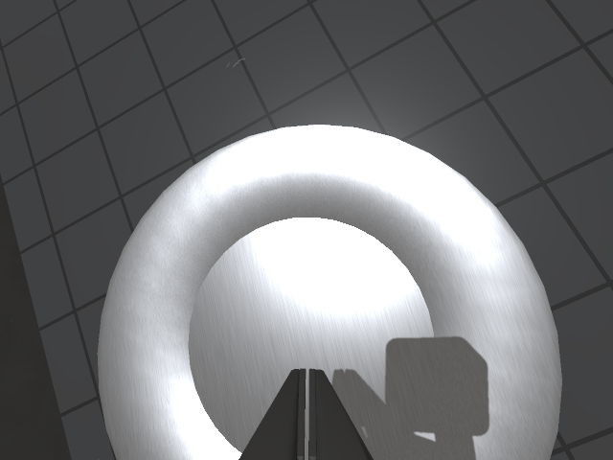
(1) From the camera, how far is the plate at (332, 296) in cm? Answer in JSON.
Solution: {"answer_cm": 17.3}
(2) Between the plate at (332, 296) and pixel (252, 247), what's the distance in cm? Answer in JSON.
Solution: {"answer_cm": 5.1}
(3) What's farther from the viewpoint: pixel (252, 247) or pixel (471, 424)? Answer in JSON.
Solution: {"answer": "pixel (252, 247)"}
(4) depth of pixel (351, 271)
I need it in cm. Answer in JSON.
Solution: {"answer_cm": 17.3}
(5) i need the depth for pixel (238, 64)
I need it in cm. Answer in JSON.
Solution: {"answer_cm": 21.0}
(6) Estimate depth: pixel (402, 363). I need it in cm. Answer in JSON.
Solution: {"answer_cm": 16.1}
